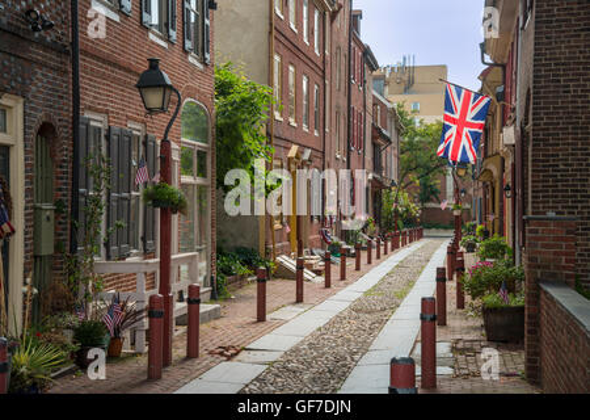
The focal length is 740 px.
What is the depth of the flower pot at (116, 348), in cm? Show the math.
Edge pixels: (115, 336), (115, 357)
Actual size ≈ 23.8 cm
Size in the image = 357 − 336 = 21 px
Depth = focal length × actual size / size in the image = 740 × 23.8 / 21 = 838.7 cm
